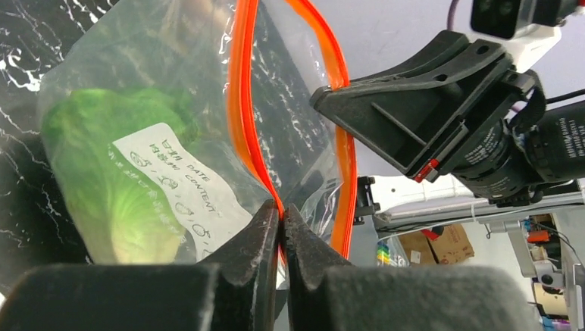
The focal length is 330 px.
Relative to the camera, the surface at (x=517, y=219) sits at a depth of 766 mm.
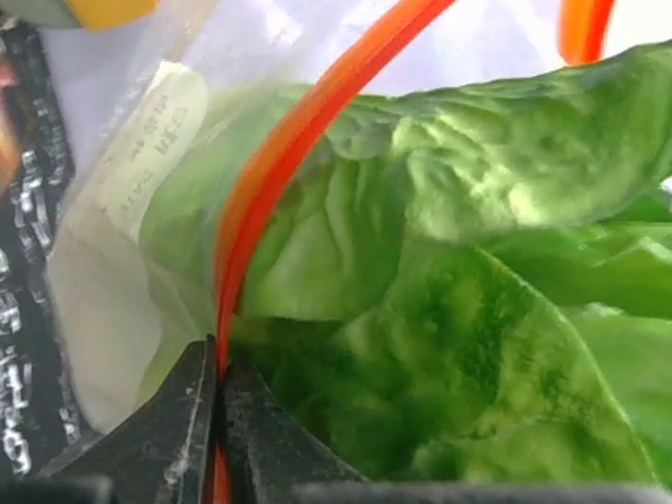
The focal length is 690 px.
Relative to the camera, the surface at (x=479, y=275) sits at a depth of 116 mm.
